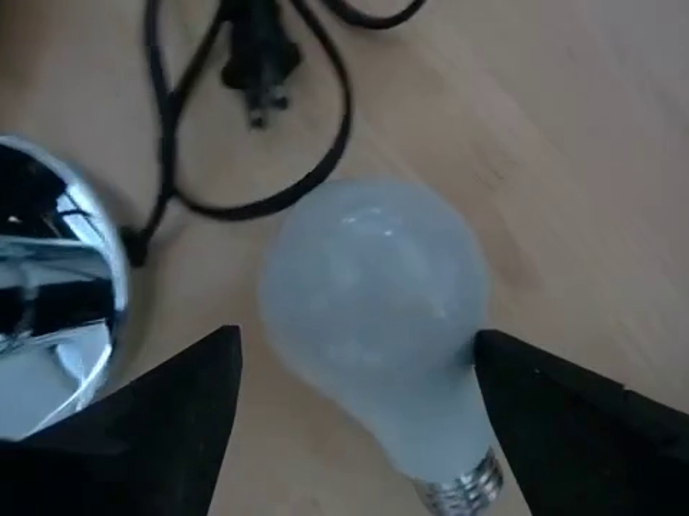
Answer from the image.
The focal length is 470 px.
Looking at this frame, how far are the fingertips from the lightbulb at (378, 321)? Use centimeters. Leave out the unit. 0.6
